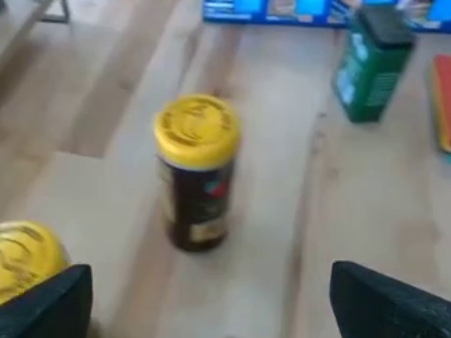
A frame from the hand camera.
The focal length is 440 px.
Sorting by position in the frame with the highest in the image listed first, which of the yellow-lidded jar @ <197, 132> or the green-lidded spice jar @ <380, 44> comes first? the green-lidded spice jar
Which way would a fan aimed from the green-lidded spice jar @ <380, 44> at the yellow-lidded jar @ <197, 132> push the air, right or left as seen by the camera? left
